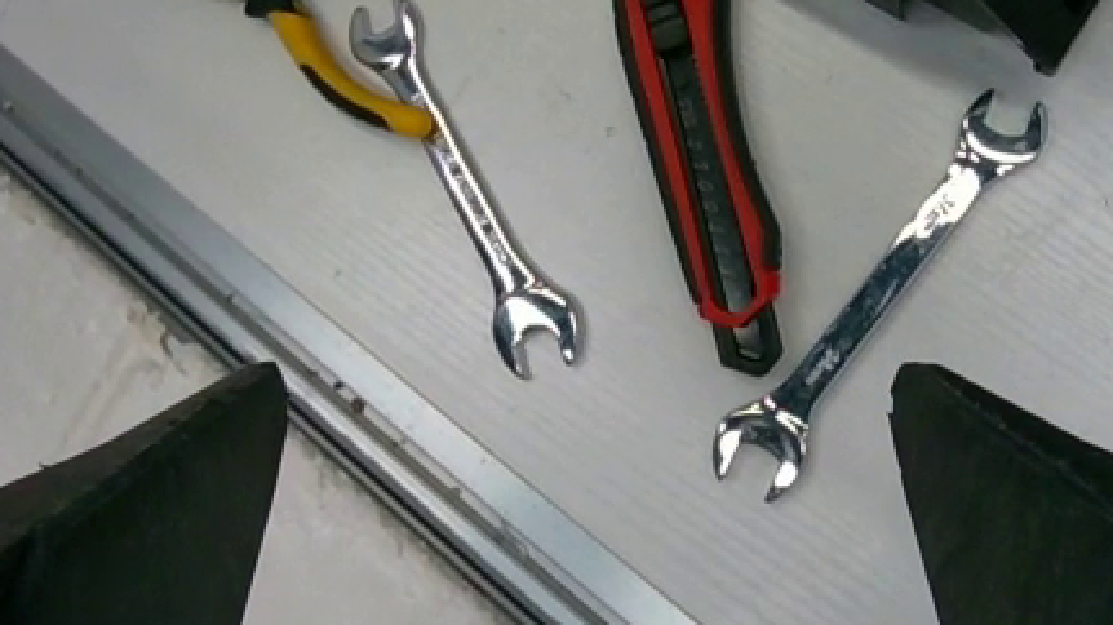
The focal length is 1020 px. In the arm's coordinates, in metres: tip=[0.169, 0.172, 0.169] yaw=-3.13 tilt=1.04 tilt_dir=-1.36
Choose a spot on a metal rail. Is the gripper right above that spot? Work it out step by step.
Metal rail: pixel (406, 458)
Spot straight below the gripper: (769, 394)
Gap right in the image ≈ -0.129 m
Gap up in the image ≈ -0.022 m
Image right, in the arm's axes = (cos(yaw), sin(yaw)) = (cos(-3.13), sin(-3.13)) = (-1.000, -0.012)
Image up, in the arm's axes = (-sin(yaw), cos(yaw)) = (0.012, -1.000)
Move = gap right × image right + gap up × image up = -0.129 × (-1.000, -0.012) + (-0.022) × (0.012, -1.000) = (0.129, 0.024) m
Goal = tip + move = (0.169, 0.172) + (0.129, 0.024) = (0.298, 0.196) m
Distance to move = √(0.129² + 0.024²) = 0.131 m
Lined up (within 0.02 m)? 0.131 ≥ 0.02, so no
